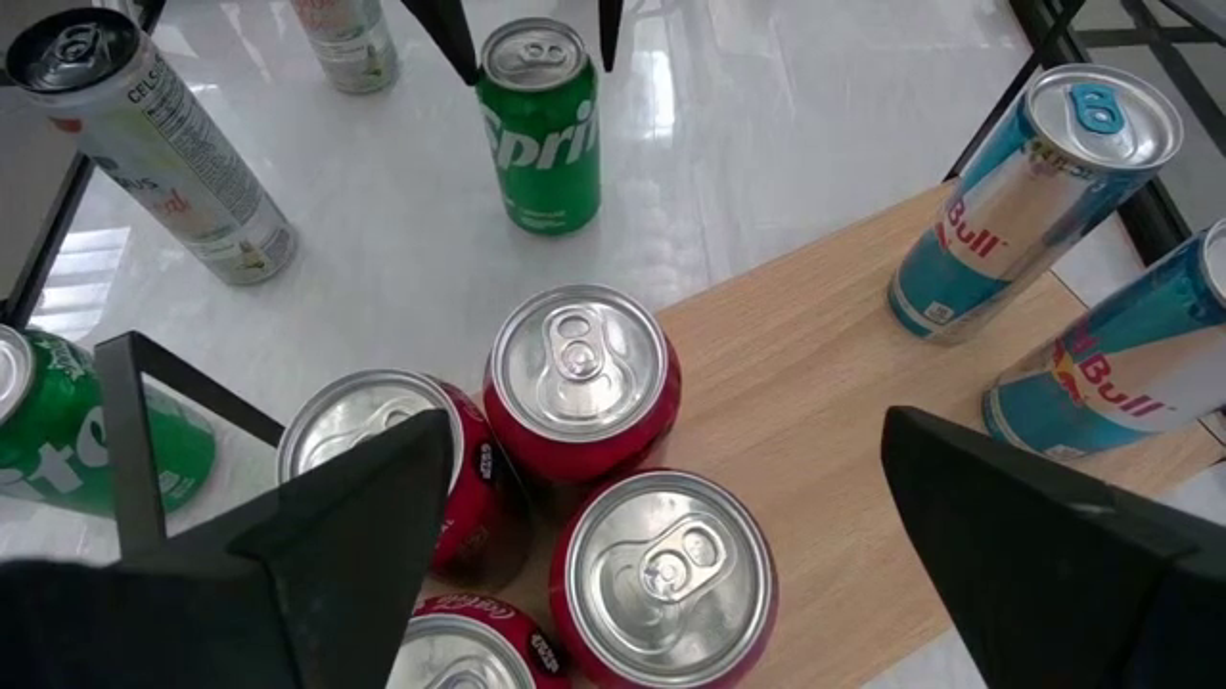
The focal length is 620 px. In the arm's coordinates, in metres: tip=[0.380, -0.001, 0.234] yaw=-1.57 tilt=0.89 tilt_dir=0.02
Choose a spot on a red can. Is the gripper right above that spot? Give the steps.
Red can: at (661, 575)
Where the gripper would land: (656, 543)
Offset right in the image ≈ 0.001 m
Offset up in the image ≈ -0.008 m
Image right, in the arm's axes = (cos(yaw), sin(yaw)) = (cos(-1.57), sin(-1.57)) = (0.001, -1.000)
Image up, in the arm's axes = (-sin(yaw), cos(yaw)) = (1.000, 0.001)
Move = offset right × image right + offset up × image up = 0.001 × (0.001, -1.000) + (-0.008) × (1.000, 0.001) = (-0.008, -0.001) m
Goal = tip + move = (0.380, -0.001) + (-0.008, -0.001) = (0.372, -0.002) m
Length of the move = √((-0.008)² + (-0.001)²) = 0.008 m
Lined up (within 0.02 m)? 0.008 < 0.02, so yes
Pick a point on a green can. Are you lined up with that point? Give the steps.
Green can: at (539, 73)
Where the gripper would land: (656, 543)
Offset right in the image ≈ -0.049 m
Offset up in the image ≈ 0.232 m
Image right, in the arm's axes = (cos(yaw), sin(yaw)) = (cos(-1.57), sin(-1.57)) = (0.001, -1.000)
Image up, in the arm's axes = (-sin(yaw), cos(yaw)) = (1.000, 0.001)
Move = offset right × image right + offset up × image up = -0.049 × (0.001, -1.000) + 0.232 × (1.000, 0.001) = (0.232, 0.049) m
Goal = tip + move = (0.380, -0.001) + (0.232, 0.049) = (0.612, 0.048) m
Length of the move = √(0.232² + 0.049²) = 0.237 m
Lined up (within 0.02 m)? 0.237 ≥ 0.02, so no
